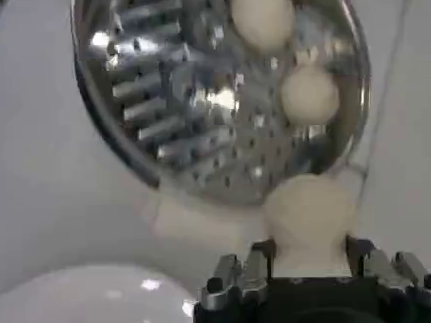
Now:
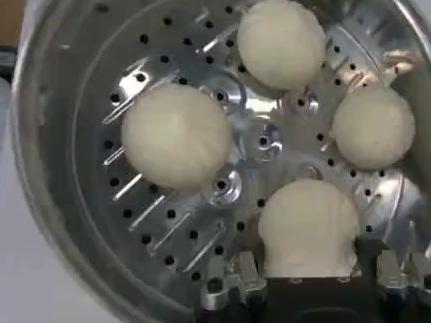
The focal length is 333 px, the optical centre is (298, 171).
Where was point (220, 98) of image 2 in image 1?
[209, 34]
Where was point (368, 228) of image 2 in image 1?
[285, 167]
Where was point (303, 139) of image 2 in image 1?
[258, 86]
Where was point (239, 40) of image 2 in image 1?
[234, 0]
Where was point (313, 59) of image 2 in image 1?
[283, 31]
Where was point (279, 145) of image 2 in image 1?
[241, 81]
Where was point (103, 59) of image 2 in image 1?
out of view
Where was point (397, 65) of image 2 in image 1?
[338, 59]
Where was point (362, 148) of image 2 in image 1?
[297, 104]
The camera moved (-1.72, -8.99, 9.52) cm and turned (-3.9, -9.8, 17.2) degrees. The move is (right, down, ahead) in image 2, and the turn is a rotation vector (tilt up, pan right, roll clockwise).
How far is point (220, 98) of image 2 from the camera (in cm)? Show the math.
In image 1: (209, 34)
Lens distortion: small
Without the rotation = (209, 34) rotated by (3.9, 9.8, -17.2) degrees = (227, 37)
Disparity in y = 37 − 98 = -61 px
Pixels from centre = 37 − 171 = -134 px
Depth = (focal length × move down − pixels from centre × move ahead) ÷ disparity = (333 × (-8.99) − (-134) × 9.52) ÷ (-61) = (-2993.67 − (-1275.68)) ÷ (-61) = -1717.99 ÷ (-61) = 28.2 cm
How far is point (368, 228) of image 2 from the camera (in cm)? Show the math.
In image 1: (285, 167)
Lens distortion: small
Without the rotation = (285, 167) rotated by (3.9, 9.8, -17.2) degrees = (337, 140)
Disparity in y = 140 − 228 = -88 px
Pixels from centre = 140 − 171 = -31 px
Depth = (focal length × move down − pixels from centre × move ahead) ÷ disparity = (333 × (-8.99) − (-31) × 9.52) ÷ (-88) = (-2993.67 − (-295.12)) ÷ (-88) = -2698.55 ÷ (-88) = 30.7 cm
